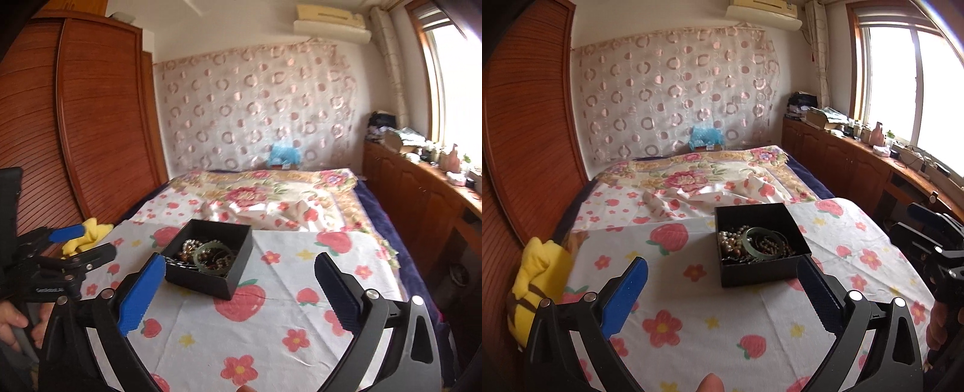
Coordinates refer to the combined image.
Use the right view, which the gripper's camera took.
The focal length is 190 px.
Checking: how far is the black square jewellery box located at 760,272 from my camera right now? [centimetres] Around 23.5 cm.
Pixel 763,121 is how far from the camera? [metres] Around 2.004 m.
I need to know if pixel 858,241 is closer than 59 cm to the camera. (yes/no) Yes.
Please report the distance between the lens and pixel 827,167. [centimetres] Around 151.8 cm.
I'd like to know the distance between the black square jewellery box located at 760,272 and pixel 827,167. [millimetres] Around 1647 mm.
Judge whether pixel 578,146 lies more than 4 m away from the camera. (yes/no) No.
